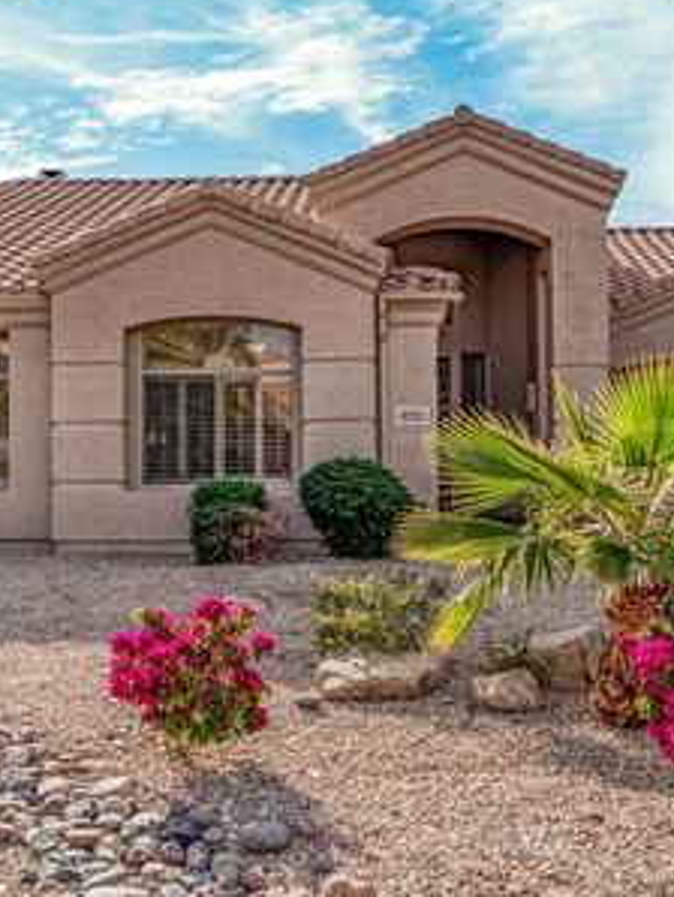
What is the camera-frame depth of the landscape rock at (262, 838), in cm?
406.6
